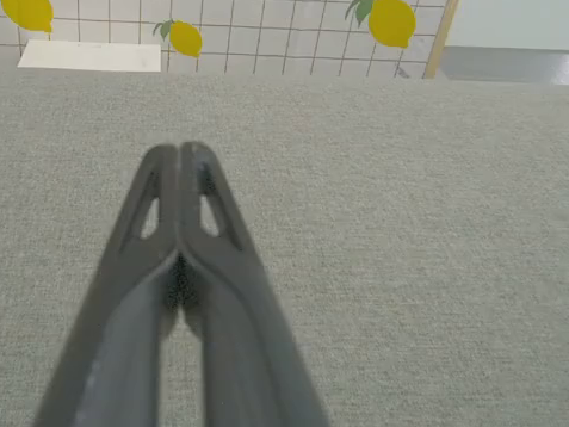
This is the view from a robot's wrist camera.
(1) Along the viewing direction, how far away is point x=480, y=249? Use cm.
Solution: 32.4cm
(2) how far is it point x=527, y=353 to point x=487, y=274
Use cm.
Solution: 4.4cm
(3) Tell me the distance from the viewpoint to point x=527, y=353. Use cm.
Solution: 28.0cm
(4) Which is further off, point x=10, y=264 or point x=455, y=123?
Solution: Point x=455, y=123
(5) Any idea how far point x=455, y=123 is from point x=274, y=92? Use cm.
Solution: 12.4cm
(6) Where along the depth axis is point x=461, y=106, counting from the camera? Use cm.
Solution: 45.0cm
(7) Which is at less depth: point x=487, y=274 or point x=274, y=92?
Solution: Point x=487, y=274
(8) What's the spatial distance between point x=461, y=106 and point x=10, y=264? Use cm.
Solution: 33.4cm
